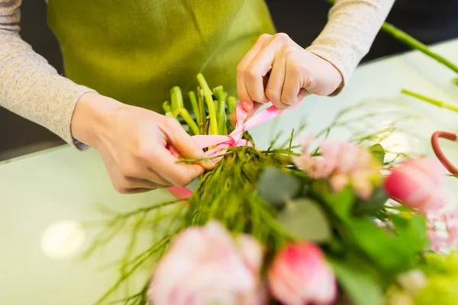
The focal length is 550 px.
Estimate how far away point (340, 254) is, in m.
0.466
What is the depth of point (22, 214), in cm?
77.5
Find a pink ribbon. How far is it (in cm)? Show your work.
Pixel: (228, 139)
Opposite edges: (167, 188), (297, 104)
Size in the image = √((297 − 167)² + (188 − 104)²) = 155 px
Actual size ≈ 19.9 cm
Depth = focal length × actual size ÷ size in the image = 550 × 19.9 ÷ 155 = 70.6 cm
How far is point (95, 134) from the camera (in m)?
0.653
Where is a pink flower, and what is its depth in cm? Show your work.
Pixel: (341, 165)
Opposite edges: (295, 157), (378, 177)
Size in the image = √((378 − 295)² + (177 − 157)²) = 85 px
Actual size ≈ 7.2 cm
Depth = focal length × actual size ÷ size in the image = 550 × 7.2 ÷ 85 = 46.6 cm
